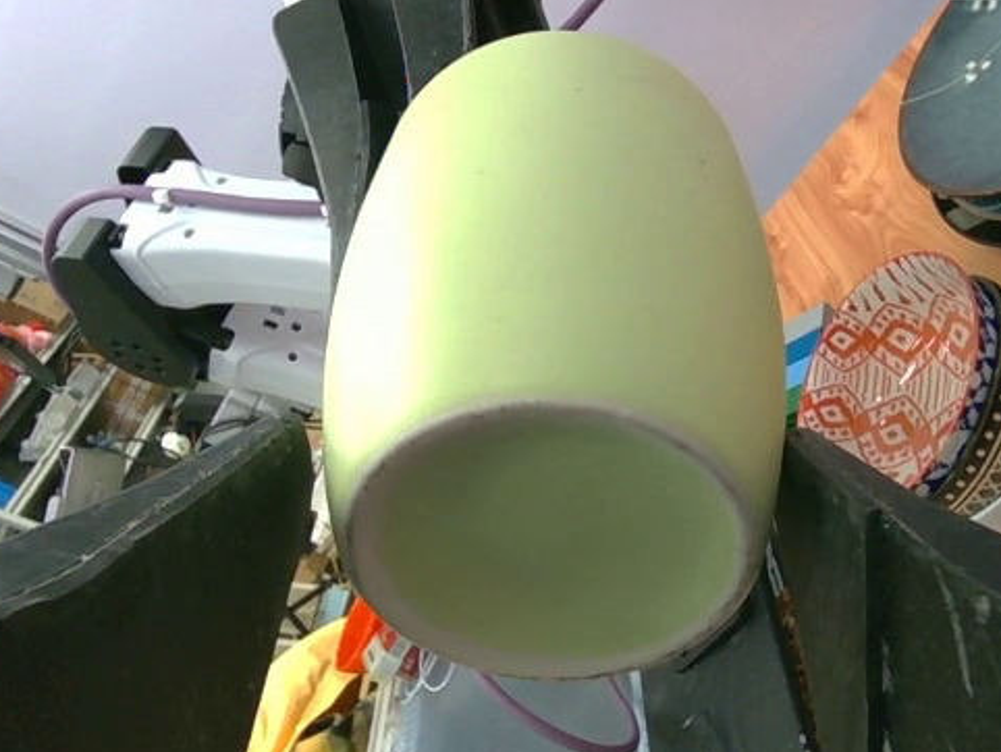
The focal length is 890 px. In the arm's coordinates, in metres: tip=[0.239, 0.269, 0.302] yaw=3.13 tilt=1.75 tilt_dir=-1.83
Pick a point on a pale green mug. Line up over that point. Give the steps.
Pale green mug: pixel (555, 393)
Going straight down, the gripper lands: right of the image
Gap right in the image ≈ 0.029 m (as if seen from straight overhead; perspective puts the point's pixel left of the landing spot)
Gap up in the image ≈ -0.033 m
Image right, in the arm's axes = (cos(yaw), sin(yaw)) = (cos(3.13), sin(3.13)) = (-1.000, 0.012)
Image up, in the arm's axes = (-sin(yaw), cos(yaw)) = (-0.012, -1.000)
Move = gap right × image right + gap up × image up = 0.029 × (-1.000, 0.012) + (-0.033) × (-0.012, -1.000) = (-0.029, 0.033) m
Target = tip + move = (0.239, 0.269) + (-0.029, 0.033) = (0.210, 0.302) m
Distance to move = √((-0.029)² + 0.033²) = 0.044 m
Already lined up (within 0.02 m)? 0.044 ≥ 0.02, so no
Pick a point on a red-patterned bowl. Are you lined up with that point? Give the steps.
Red-patterned bowl: pixel (891, 368)
Going straight down, the gripper lands: right of the image
Gap right in the image ≈ -0.033 m
Gap up in the image ≈ 0.237 m
Image right, in the arm's axes = (cos(yaw), sin(yaw)) = (cos(3.13), sin(3.13)) = (-1.000, 0.012)
Image up, in the arm's axes = (-sin(yaw), cos(yaw)) = (-0.012, -1.000)
Move = gap right × image right + gap up × image up = -0.033 × (-1.000, 0.012) + 0.237 × (-0.012, -1.000) = (0.030, -0.237) m
Target = tip + move = (0.239, 0.269) + (0.030, -0.237) = (0.269, 0.032) m
Distance to move = √(0.030² + (-0.237)²) = 0.239 m
Lined up (within 0.02 m)? 0.239 ≥ 0.02, so no
